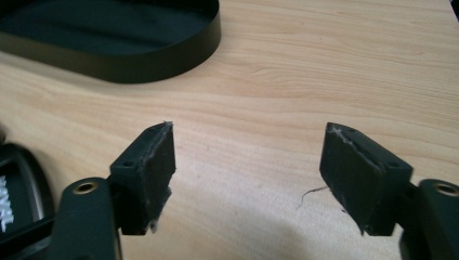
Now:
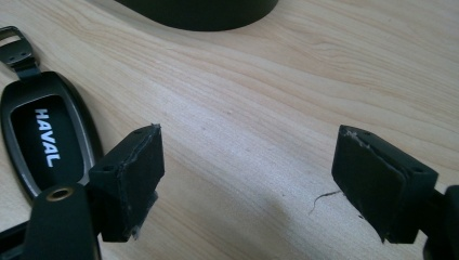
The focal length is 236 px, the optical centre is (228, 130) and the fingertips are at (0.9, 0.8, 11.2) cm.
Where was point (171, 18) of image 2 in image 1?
[125, 76]
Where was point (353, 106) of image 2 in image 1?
[296, 117]
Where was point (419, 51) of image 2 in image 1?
[351, 58]
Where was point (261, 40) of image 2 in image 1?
[206, 78]
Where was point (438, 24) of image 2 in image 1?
[365, 33]
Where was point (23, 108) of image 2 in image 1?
out of view
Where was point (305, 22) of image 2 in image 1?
[245, 55]
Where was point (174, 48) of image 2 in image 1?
[128, 101]
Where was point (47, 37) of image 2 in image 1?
[13, 115]
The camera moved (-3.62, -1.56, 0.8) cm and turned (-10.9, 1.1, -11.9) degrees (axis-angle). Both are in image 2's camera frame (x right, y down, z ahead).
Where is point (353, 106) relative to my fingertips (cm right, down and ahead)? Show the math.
Same point in image 1: (296, 117)
Lens distortion: small
With the camera's turn undone = (296, 117) rotated by (10.9, -1.1, 11.9) degrees = (299, 86)
Shift in x = 299 - 353 = -54 px
Pixels from centre = 299 - 228 = 71 px
Depth = (focal length * move right - pixels from centre * move ahead) / shift = (236 * (-3.62) - 71 * 0.8) / (-54) = (-854.32 - 56.8) / (-54) = -911.12 / (-54) = 16.9 cm
Right of the camera = (x - centre x) * depth / focal length = (353 - 228) * 16.9 / 236 = 9.0 cm
Down from the camera = (y - centre y) * depth / focal length = (106 - 130) * 16.9 / 236 = -1.7 cm
From the fingertips = (right, down, depth) - fingertips = (9.0, -1.7, 16.9) - (0.9, 0.8, 11.2) = (8.1, -2.5, 5.7) cm
Between the fingers? no
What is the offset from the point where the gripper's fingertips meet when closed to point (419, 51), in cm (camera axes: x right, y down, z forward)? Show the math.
Same point in image 1: (351, 58)
Lens distortion: small
With the camera's turn undone = (351, 58) rotated by (10.9, -1.1, 11.9) degrees = (371, 36)
Shift in x = 371 - 419 = -48 px
Pixels from centre = 371 - 228 = 143 px
Depth = (focal length * move right - pixels from centre * move ahead) / shift = (236 * (-3.62) - 143 * 0.8) / (-48) = (-854.32 - 114.4) / (-48) = -968.72 / (-48) = 20.2 cm
Right of the camera ~ 16.6 cm
Down from the camera ~ -6.9 cm
From the fingertips = (right, down, depth) - fingertips = (16.6, -6.9, 20.2) - (0.9, 0.8, 11.2) = (15.7, -7.7, 9.0) cm
Between the fingers? no
